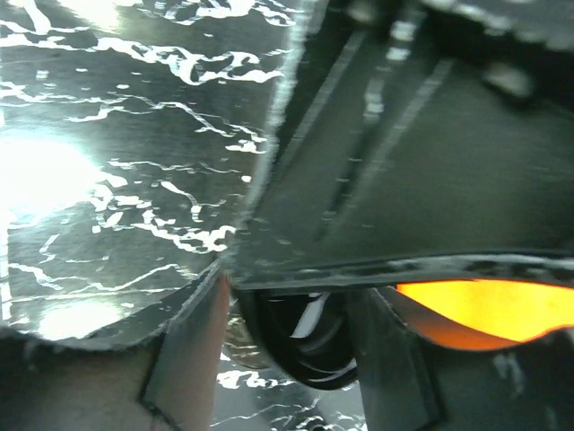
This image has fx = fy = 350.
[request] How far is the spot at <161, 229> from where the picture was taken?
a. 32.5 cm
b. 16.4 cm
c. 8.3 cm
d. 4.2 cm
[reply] a
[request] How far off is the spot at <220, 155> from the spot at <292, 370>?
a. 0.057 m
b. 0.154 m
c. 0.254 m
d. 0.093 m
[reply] c
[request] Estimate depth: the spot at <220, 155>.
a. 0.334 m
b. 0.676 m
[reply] a
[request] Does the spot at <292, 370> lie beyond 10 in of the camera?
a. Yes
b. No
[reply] b
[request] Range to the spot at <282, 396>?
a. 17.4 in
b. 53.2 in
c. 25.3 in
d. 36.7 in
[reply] a
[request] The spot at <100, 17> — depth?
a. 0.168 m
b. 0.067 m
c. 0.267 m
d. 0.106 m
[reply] c
